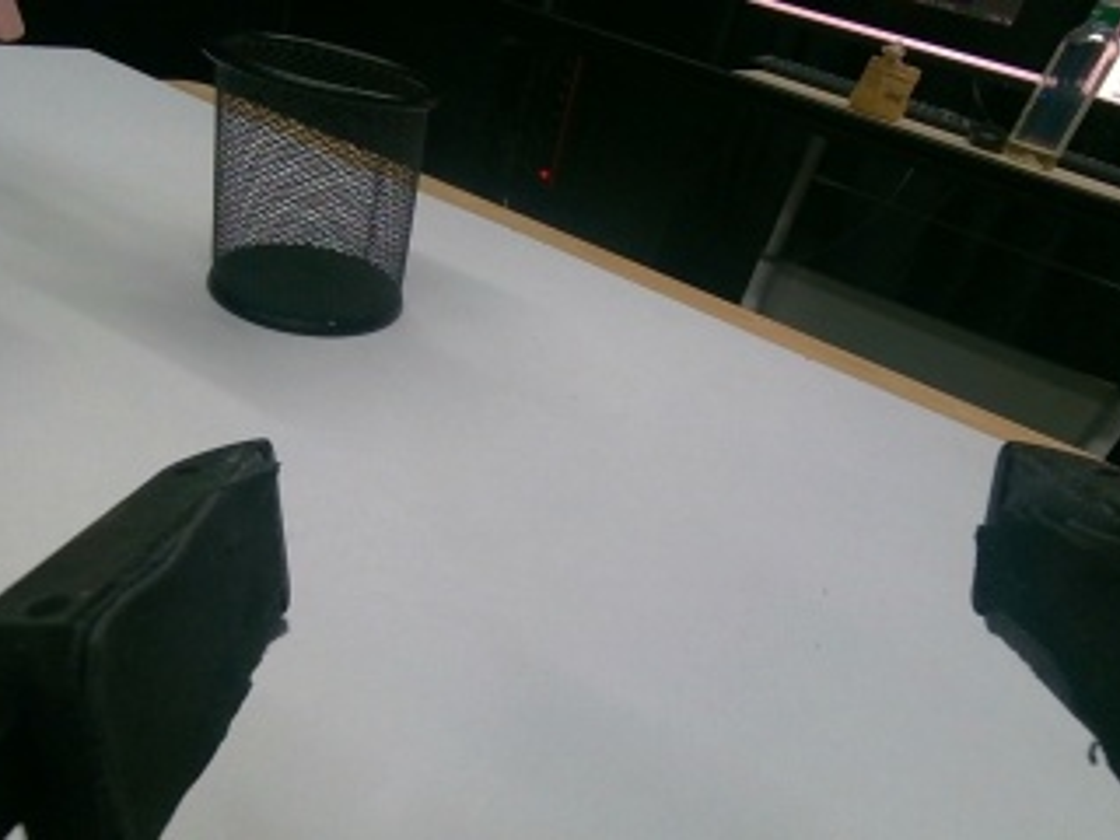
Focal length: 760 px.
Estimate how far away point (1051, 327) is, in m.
1.513
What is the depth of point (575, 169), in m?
1.875
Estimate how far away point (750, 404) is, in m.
0.363
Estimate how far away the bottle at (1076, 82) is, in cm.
104.5
